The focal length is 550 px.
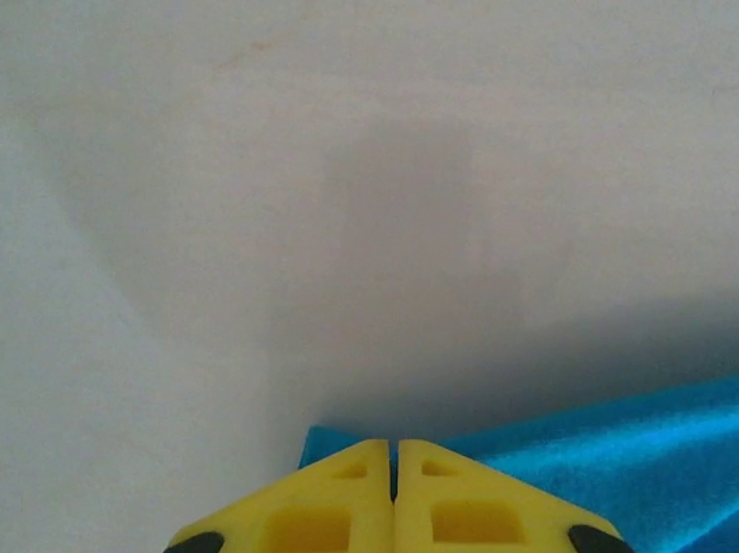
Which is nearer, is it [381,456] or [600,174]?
[381,456]

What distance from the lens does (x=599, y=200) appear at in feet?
0.352

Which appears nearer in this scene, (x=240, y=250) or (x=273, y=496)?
(x=273, y=496)

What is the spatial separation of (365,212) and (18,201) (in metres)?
0.070

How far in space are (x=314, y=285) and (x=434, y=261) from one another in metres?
0.025

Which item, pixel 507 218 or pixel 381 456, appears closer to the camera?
pixel 381 456

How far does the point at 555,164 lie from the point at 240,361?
0.075m

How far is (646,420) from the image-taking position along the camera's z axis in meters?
0.112

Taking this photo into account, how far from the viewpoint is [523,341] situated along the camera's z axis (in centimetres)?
11.3

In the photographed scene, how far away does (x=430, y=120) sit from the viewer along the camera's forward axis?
106 mm

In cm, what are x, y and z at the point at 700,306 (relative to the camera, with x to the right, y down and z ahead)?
(6.8, 0.6, 11.0)

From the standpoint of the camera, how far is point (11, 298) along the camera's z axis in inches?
4.54

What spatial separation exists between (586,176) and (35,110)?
0.109 metres

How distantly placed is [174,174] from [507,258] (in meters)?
0.068

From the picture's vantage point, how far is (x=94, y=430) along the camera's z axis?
12.0cm

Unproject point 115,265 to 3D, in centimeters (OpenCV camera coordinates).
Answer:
(-5.1, -0.2, 11.3)

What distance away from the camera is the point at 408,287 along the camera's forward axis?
11.2 centimetres

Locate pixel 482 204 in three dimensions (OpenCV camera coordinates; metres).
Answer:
(0.022, -0.014, 0.108)

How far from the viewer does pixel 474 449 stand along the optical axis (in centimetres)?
11.3

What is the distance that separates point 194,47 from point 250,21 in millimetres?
12

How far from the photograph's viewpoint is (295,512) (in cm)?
7.2
